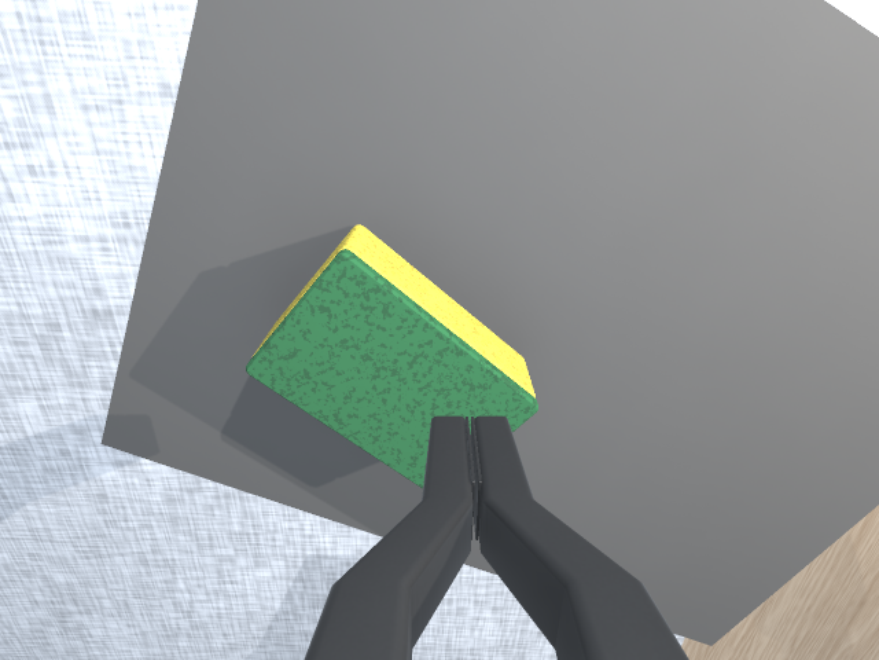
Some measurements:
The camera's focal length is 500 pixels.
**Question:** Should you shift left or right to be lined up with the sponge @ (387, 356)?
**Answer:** Left.

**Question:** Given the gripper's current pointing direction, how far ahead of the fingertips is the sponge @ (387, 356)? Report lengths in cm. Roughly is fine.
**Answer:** 5 cm.

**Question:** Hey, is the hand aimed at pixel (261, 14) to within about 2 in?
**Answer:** No.

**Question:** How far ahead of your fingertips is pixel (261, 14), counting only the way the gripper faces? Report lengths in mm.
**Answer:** 84 mm.

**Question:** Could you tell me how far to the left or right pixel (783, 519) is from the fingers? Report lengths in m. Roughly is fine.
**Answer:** Right by 0.18 m.

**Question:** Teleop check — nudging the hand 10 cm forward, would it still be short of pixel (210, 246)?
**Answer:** No.

